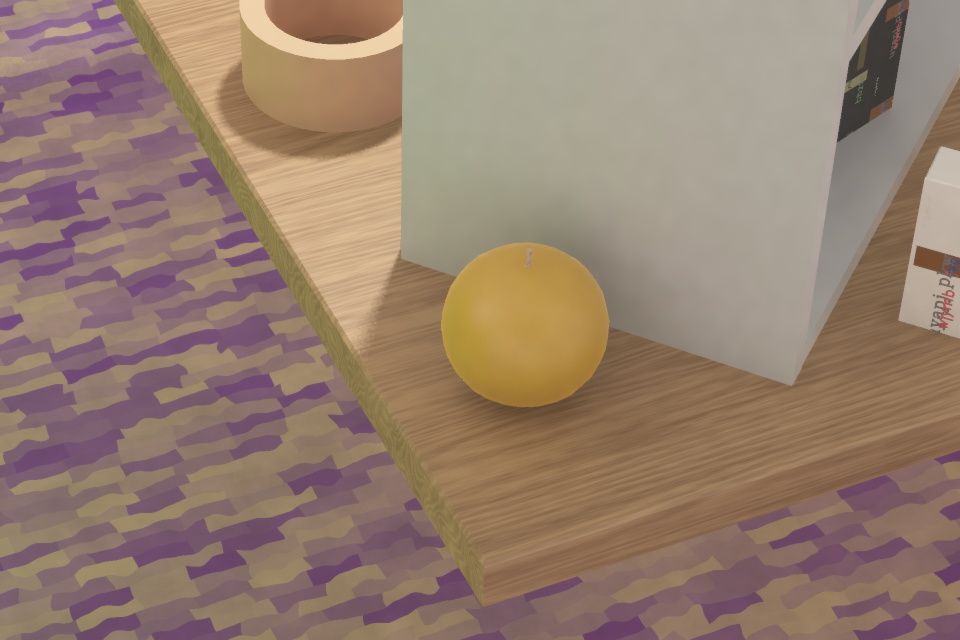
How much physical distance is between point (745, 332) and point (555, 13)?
18.5 centimetres

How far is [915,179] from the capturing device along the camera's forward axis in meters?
1.342

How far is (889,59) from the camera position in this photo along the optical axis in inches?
52.52

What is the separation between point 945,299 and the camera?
123.7 centimetres

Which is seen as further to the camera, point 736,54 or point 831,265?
point 831,265

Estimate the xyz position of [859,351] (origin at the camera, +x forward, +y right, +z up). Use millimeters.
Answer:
(1240, 185, -15)

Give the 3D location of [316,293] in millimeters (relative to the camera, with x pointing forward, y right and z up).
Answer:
(1263, -81, 13)

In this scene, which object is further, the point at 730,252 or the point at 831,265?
the point at 831,265

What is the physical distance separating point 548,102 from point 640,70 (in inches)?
2.15

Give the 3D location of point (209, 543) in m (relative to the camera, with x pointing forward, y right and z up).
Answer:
(2.108, -0.224, -0.185)

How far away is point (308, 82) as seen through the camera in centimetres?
133.8

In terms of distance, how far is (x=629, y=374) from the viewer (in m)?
1.223

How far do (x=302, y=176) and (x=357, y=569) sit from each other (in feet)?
2.664

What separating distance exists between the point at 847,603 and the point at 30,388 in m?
0.736

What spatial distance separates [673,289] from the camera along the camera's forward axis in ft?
3.987

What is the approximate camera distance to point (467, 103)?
3.934 feet

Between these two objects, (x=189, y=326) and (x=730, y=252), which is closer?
(x=730, y=252)

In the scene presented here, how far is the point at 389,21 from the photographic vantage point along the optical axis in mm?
1402

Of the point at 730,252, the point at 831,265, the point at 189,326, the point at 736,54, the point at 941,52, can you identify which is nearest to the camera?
the point at 736,54

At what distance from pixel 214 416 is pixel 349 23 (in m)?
0.855

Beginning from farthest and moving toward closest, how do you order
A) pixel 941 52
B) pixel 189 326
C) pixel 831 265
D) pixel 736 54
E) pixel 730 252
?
pixel 189 326
pixel 941 52
pixel 831 265
pixel 730 252
pixel 736 54

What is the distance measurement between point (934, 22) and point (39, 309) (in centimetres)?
112.0

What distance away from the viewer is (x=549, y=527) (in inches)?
45.14
